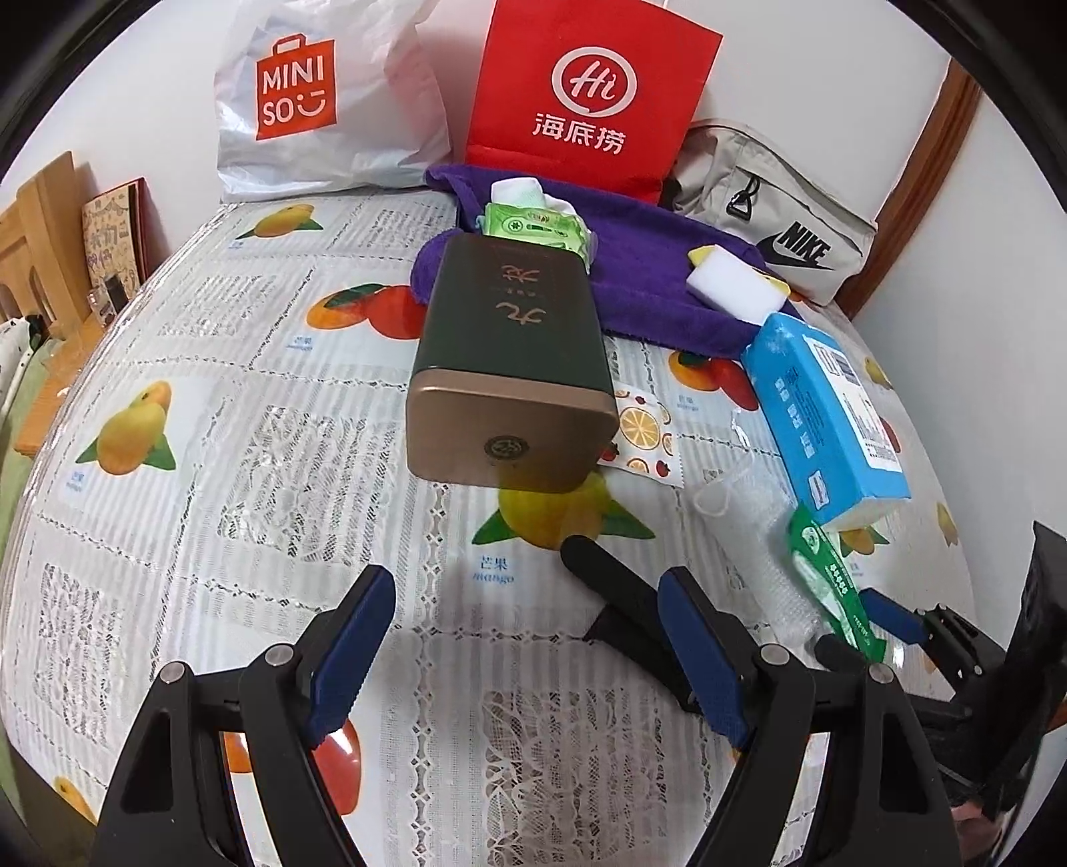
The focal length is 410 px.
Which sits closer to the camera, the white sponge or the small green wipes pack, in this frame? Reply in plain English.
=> The small green wipes pack is nearer.
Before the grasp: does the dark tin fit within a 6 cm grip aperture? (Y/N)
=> N
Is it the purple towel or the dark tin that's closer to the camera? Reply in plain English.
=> The closer one is the dark tin.
